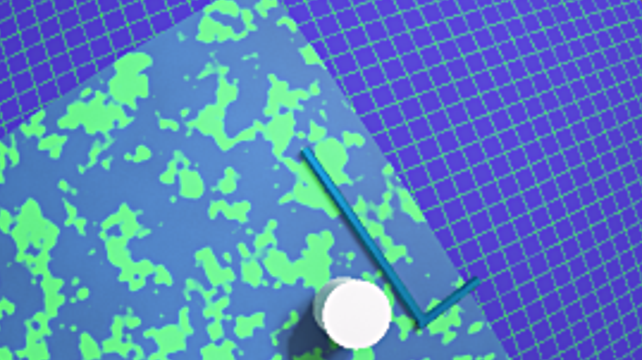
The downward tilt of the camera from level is 80 deg.
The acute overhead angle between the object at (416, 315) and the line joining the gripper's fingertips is 54 deg.
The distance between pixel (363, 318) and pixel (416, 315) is 3.3 centimetres.
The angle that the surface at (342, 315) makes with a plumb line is 90 deg.
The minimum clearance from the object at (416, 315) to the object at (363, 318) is 0.8 centimetres.
